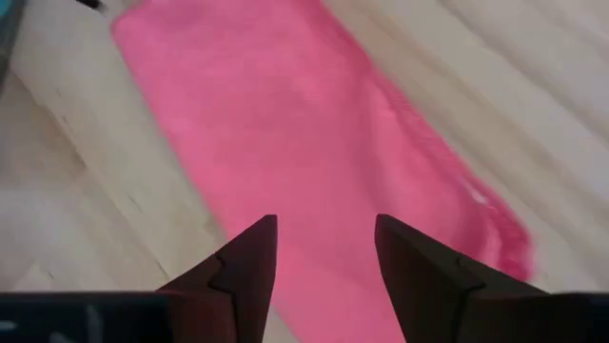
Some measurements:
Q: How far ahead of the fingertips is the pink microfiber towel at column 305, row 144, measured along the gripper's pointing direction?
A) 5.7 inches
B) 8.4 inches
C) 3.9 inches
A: C
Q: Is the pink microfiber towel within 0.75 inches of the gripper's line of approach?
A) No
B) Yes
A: B
